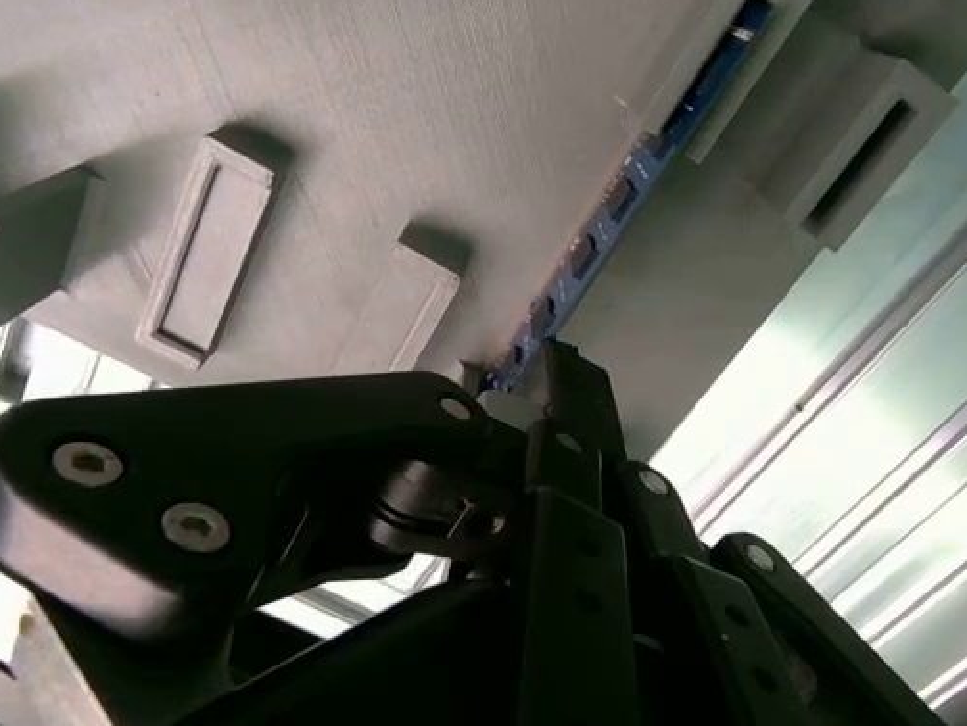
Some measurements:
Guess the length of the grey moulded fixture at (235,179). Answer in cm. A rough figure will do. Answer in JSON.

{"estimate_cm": 6}

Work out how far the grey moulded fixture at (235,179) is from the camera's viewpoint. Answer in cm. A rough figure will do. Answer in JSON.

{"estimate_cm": 17}

